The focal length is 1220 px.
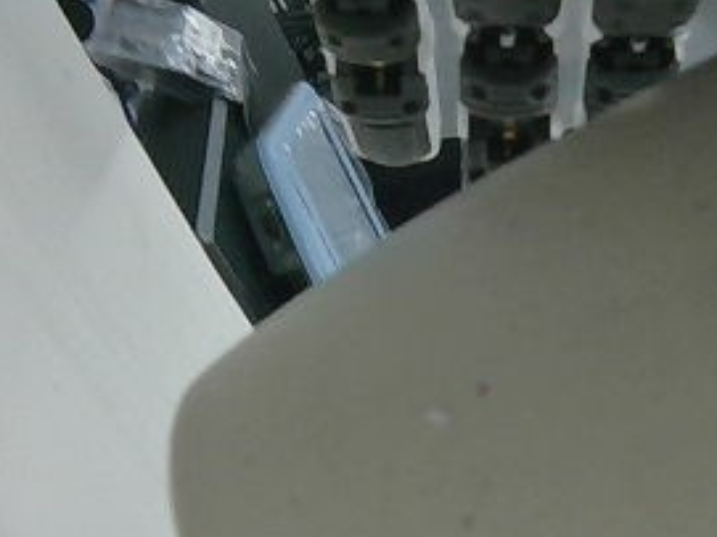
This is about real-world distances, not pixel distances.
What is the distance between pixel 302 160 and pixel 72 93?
0.27 m

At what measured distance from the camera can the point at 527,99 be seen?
18.1 centimetres

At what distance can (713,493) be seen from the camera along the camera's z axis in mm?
101

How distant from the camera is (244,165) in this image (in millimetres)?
712

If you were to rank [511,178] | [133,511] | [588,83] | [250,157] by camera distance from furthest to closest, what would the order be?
[250,157], [133,511], [588,83], [511,178]

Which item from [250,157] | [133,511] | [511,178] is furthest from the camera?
[250,157]

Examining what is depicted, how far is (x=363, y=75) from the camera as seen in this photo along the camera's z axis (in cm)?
19.5

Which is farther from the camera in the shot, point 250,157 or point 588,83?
point 250,157

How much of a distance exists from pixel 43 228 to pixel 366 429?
0.33 metres

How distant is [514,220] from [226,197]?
23.89 inches

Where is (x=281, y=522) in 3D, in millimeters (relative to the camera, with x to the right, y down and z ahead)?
(-8, 26, 129)

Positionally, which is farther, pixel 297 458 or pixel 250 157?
pixel 250 157

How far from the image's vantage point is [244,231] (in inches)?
28.16

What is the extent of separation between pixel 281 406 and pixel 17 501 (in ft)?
0.79

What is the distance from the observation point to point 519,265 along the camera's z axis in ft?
0.37

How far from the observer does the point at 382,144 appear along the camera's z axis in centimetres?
21.3

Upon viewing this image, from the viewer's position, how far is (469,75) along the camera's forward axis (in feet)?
0.60

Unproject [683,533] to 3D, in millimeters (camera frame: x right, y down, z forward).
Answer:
(28, 23, 103)

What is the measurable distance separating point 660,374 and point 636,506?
12 millimetres

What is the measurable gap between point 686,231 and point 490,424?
25mm

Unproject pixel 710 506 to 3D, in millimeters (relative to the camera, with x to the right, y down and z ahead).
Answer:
(30, 20, 101)

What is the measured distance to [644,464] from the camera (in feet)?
0.34

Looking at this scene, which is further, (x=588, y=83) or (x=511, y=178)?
(x=588, y=83)
